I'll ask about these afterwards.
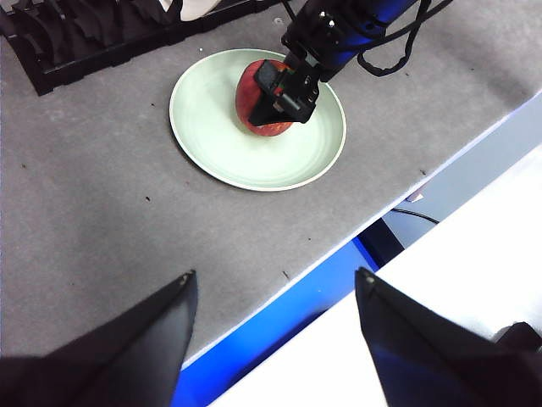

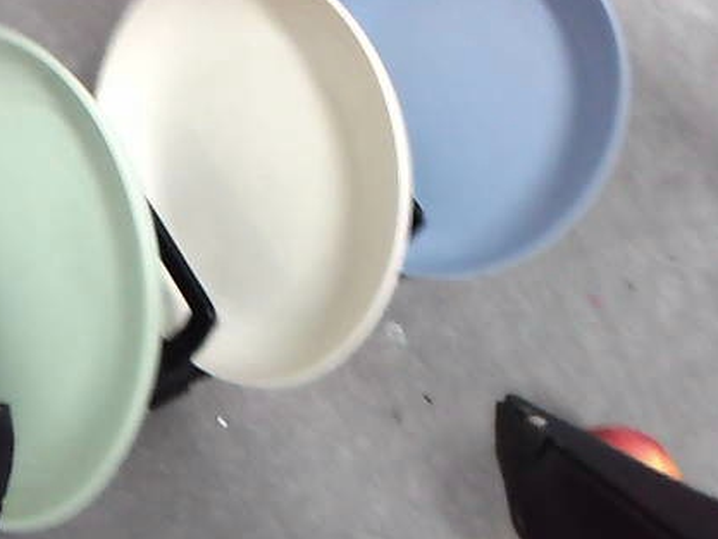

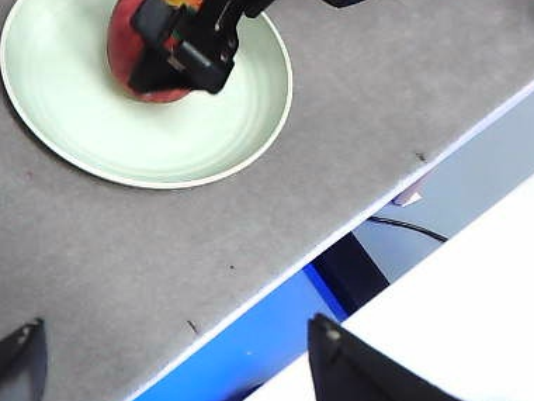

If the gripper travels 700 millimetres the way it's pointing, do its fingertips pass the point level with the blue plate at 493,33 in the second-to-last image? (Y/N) Y
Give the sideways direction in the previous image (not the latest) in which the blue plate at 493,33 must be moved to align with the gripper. left
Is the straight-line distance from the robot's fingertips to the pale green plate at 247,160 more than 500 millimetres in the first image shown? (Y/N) N
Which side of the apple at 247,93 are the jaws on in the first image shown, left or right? right
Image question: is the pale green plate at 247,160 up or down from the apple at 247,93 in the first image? down
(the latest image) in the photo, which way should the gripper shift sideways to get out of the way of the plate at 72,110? right
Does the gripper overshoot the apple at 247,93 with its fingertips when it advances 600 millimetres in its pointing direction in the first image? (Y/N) Y
